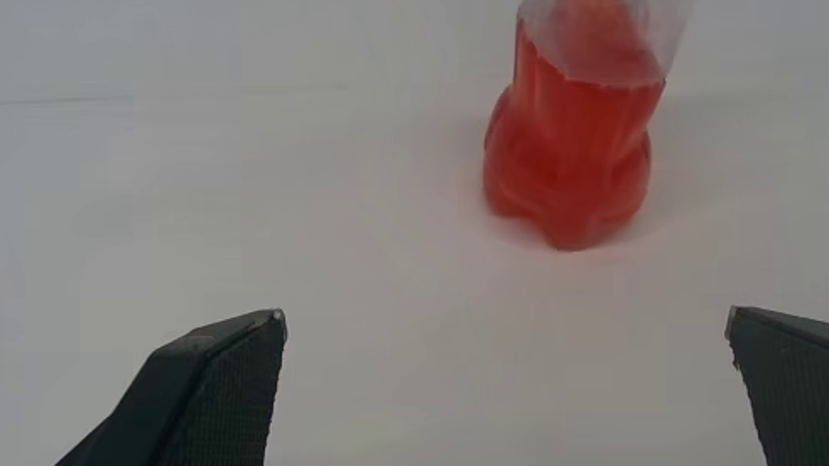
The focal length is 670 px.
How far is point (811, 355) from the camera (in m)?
0.082
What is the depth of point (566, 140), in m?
0.216
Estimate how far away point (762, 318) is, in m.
0.096
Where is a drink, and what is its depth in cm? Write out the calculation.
Position in the image: (568, 156)
Opposite edges: (497, 104), (645, 129)
Apparent size = √((645 - 497)² + (129 - 104)²) = 150 px
Physical size ≈ 5.3 cm
Distance = focal length × physical size / apparent size = 670 × 5.3 / 150 = 23.7 cm
